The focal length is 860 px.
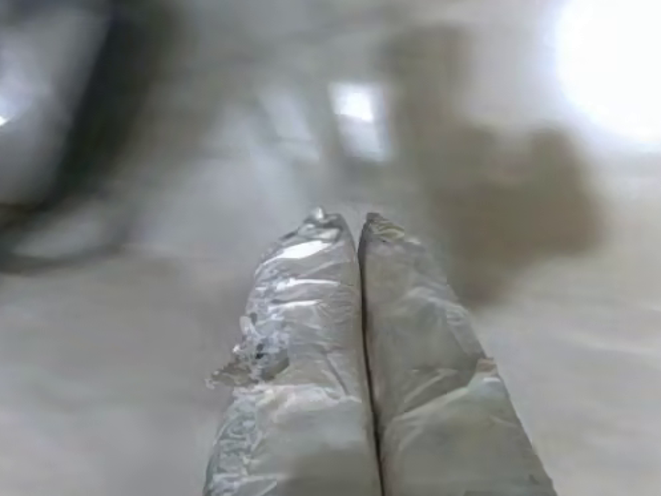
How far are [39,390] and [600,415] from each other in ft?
1.912

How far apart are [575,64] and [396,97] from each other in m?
0.151

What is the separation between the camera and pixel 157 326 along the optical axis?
2.851 ft

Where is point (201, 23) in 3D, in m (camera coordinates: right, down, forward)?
(-0.121, -0.208, 0.799)

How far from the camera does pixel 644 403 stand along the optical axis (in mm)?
767

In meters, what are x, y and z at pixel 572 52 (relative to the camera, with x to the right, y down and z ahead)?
(0.198, -0.161, 0.728)

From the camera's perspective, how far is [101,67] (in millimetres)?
591

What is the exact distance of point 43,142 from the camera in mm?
618

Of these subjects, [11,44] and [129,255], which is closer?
[11,44]

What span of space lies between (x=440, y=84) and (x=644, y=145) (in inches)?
6.94

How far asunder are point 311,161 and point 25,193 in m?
0.264

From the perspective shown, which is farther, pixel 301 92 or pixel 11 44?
pixel 301 92

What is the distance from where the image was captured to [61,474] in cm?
93.6

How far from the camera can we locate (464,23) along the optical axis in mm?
744

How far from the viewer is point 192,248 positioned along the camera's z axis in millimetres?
844

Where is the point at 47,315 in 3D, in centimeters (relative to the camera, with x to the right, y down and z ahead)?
(-30.6, 7.3, 90.0)

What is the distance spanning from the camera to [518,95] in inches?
29.31

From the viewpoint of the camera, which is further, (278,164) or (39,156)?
(278,164)

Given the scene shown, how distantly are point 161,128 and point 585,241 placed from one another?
406 millimetres

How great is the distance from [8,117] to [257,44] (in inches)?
10.65

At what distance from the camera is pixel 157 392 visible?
2.904 ft
